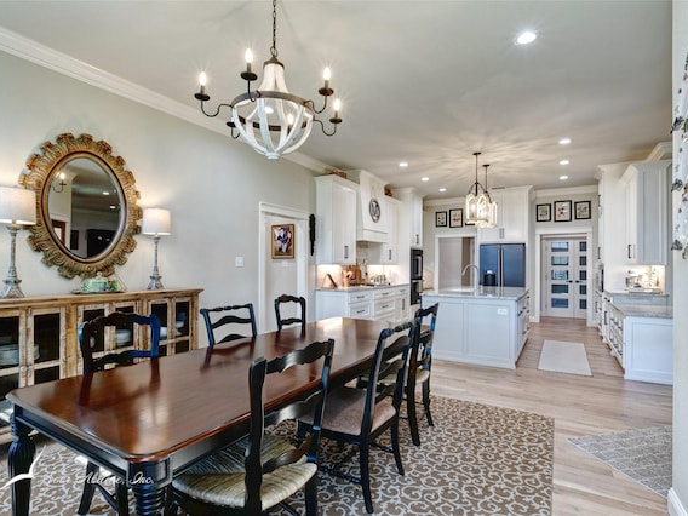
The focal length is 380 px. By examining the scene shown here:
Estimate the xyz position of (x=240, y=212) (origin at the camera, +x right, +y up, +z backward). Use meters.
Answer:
(-1.22, 0.53, -4.40)

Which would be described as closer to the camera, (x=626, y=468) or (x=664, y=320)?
(x=626, y=468)

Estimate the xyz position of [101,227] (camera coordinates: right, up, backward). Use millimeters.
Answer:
(-2025, 258, -3118)

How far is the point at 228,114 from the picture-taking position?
156 inches

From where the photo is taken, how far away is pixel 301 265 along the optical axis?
5598 millimetres

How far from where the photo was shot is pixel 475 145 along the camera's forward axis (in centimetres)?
498

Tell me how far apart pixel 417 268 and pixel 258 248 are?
449cm

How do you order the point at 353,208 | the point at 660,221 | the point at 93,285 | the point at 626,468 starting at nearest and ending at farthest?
the point at 626,468 → the point at 93,285 → the point at 660,221 → the point at 353,208

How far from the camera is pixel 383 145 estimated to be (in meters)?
5.04

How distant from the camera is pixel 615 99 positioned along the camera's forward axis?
3583 mm

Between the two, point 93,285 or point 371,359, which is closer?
point 371,359

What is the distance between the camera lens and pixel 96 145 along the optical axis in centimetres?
305

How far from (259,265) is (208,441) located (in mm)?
3519

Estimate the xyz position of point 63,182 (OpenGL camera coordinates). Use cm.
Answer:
(-217, 59, -289)

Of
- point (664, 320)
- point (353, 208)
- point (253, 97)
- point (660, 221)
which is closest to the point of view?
point (253, 97)

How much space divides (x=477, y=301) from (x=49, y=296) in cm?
441

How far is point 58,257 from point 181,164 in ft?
4.63

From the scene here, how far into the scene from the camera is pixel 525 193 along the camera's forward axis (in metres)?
7.43

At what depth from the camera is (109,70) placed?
3062mm

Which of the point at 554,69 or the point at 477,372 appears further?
the point at 477,372

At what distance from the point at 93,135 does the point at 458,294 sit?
14.3ft

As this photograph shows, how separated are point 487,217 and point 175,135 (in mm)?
3883

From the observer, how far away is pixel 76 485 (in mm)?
2162
